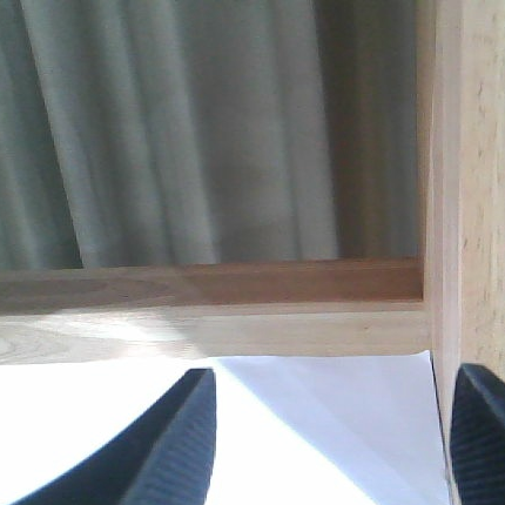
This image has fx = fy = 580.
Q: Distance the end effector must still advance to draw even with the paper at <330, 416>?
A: Approximately 7 inches
